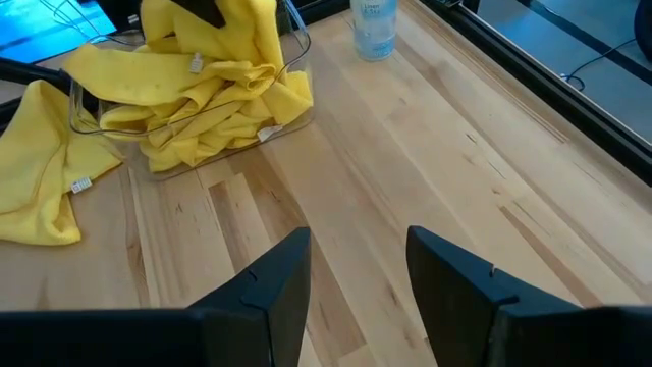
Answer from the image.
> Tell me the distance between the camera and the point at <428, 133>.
Approximately 0.396 m
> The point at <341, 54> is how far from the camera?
Approximately 0.489 m
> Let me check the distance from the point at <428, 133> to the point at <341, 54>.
Approximately 0.189 m
